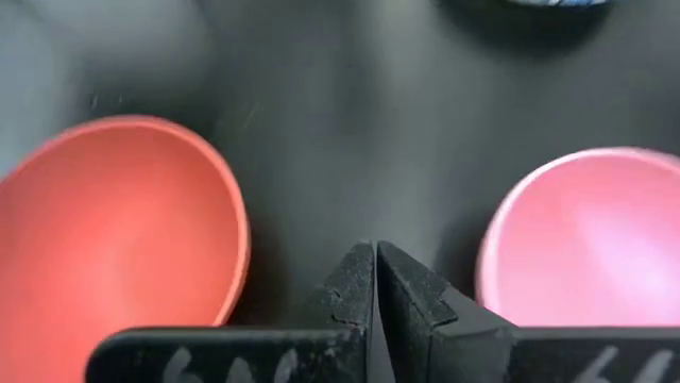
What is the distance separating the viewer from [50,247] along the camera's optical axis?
0.203 meters

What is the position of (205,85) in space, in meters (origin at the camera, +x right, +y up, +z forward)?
(-0.115, 0.092, 0.287)

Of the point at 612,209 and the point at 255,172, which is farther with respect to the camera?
the point at 255,172

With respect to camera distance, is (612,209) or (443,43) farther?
(443,43)

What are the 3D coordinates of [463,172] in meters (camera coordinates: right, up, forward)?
(0.092, 0.017, 0.262)

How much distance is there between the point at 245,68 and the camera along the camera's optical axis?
0.954ft

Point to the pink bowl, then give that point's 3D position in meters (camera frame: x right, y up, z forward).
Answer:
[584, 245], at (0.148, -0.031, 0.208)

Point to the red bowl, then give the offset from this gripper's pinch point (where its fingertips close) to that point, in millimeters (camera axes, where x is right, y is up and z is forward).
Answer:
[117, 234], offset (-162, -7, 120)

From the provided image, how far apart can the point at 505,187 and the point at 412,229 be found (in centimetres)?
7.8

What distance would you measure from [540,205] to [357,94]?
0.161 meters

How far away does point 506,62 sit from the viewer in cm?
28.7

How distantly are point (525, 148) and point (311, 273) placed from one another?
0.621ft

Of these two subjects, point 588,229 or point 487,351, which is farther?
point 588,229

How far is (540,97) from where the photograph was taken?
0.910 ft

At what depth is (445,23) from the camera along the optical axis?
29.9 cm

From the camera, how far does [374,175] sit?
263mm

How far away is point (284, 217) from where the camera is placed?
10.08 inches

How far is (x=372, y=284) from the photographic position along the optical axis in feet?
0.249

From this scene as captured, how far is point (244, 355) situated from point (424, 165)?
0.797 ft
